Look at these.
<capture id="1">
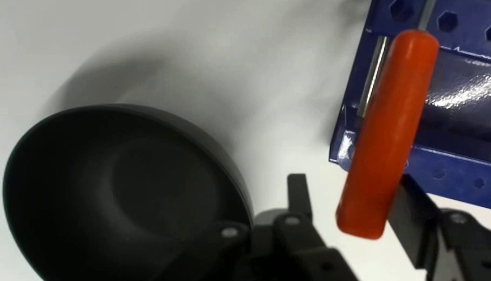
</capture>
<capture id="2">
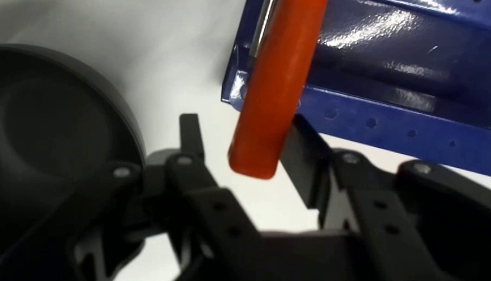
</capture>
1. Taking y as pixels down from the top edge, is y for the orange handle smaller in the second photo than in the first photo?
Yes
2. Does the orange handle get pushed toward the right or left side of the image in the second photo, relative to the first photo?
Left
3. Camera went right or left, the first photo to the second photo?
Right
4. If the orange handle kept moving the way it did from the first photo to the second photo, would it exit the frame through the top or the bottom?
The top
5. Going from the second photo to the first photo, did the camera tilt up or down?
Up
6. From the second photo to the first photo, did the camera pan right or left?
Left
